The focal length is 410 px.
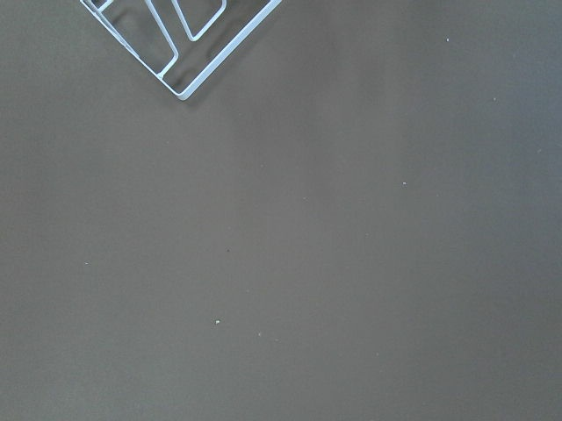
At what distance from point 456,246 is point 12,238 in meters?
0.391

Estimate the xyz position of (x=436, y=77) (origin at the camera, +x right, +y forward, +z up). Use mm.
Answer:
(137, 360, 120)

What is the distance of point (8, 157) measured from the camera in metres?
0.362

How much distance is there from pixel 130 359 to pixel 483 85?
393mm

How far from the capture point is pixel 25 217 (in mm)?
361

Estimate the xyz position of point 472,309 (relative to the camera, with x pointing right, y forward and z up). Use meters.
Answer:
(0.167, 0.356, -0.084)

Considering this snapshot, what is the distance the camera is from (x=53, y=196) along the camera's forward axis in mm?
361

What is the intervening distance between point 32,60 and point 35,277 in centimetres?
19.3

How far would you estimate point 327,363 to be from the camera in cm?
35.6

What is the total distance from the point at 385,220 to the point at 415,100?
0.110m

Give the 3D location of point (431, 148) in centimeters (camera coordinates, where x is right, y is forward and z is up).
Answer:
(13.2, 35.9, 5.7)

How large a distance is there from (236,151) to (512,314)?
28.0 cm

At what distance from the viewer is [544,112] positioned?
35.9 cm

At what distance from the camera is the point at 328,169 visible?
0.359 meters

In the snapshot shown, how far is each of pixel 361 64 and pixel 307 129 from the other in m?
0.075

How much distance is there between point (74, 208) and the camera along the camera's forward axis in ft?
1.183

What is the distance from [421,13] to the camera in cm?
36.1

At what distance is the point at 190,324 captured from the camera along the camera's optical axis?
14.08 inches
